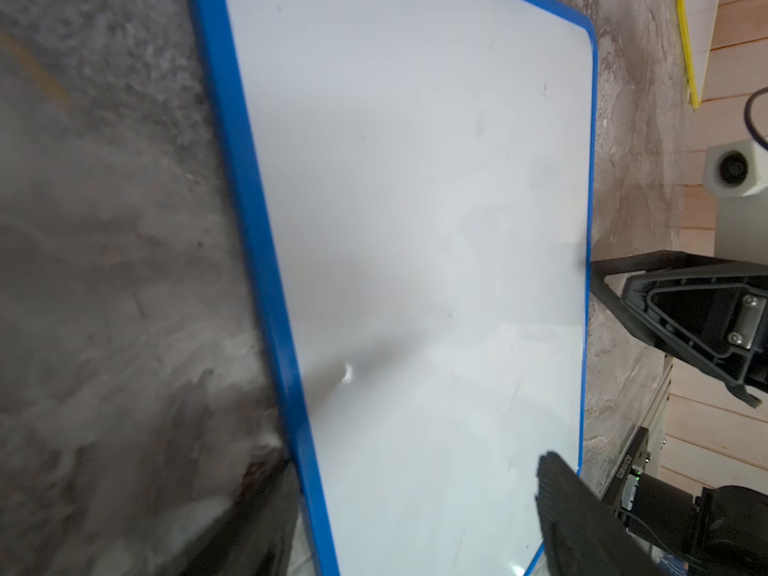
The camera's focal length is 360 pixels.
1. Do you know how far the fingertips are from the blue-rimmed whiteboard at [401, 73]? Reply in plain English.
Around 10.4 cm, I'd say.
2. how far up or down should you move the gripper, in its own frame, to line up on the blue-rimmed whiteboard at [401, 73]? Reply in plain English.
It's 8.8 cm up.
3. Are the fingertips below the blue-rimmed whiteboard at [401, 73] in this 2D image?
Yes.
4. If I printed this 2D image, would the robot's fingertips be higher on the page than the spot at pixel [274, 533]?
Yes.
